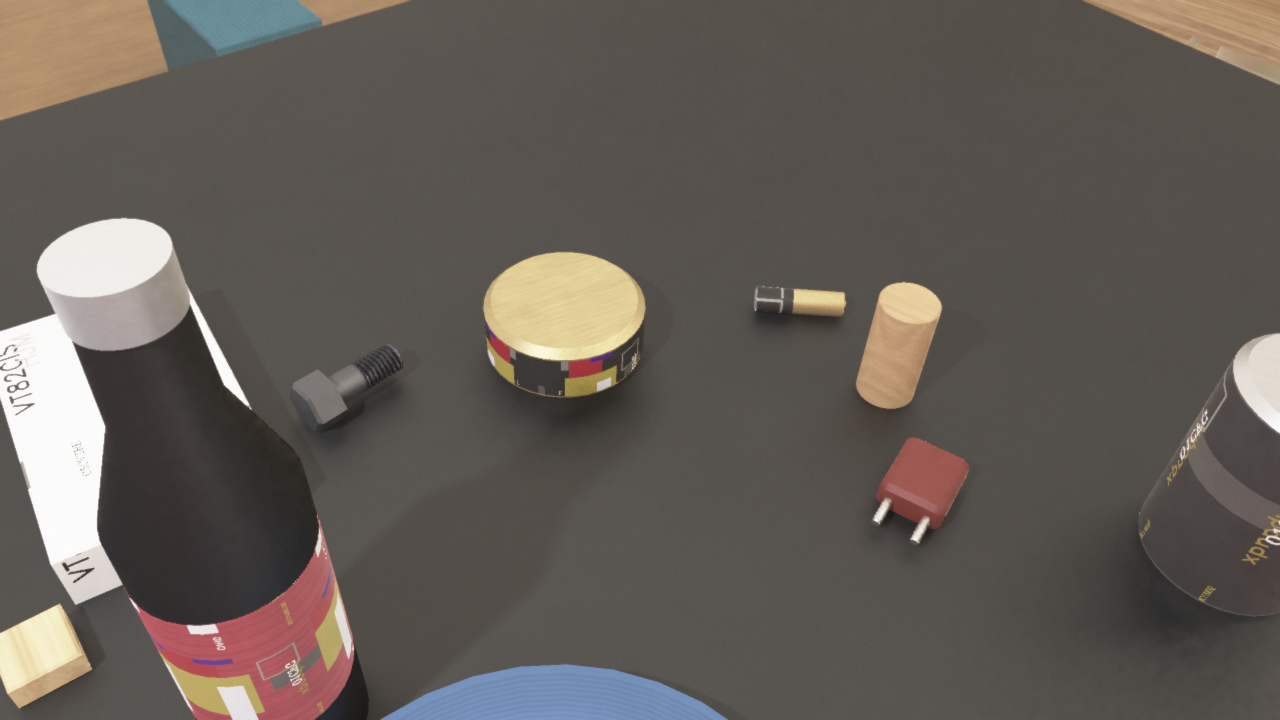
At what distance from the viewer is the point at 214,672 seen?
1.071 feet

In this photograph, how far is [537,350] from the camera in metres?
0.515

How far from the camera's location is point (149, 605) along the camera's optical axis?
0.997 feet

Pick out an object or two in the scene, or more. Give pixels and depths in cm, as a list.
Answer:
- plug (921,486): 48.4 cm
- bottle (200,494): 28.3 cm

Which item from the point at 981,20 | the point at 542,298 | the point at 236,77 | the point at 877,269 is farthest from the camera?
the point at 981,20

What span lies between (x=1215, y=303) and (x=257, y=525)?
0.561 meters

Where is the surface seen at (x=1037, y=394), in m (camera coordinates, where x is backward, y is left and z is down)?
(-0.555, -0.214, 0.019)

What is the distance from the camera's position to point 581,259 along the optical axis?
1.855 ft

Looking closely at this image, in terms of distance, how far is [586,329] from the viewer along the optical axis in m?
0.525

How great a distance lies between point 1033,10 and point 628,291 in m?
0.554

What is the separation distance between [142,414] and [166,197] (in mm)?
434

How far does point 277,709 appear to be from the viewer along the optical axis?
0.350m

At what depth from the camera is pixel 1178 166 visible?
0.723 metres

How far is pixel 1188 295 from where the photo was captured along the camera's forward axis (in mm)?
621

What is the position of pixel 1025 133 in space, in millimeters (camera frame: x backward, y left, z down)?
(-746, -278, -163)

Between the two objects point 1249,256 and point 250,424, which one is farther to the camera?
point 1249,256

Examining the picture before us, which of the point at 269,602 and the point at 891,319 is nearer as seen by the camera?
the point at 269,602

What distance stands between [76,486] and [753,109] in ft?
1.664
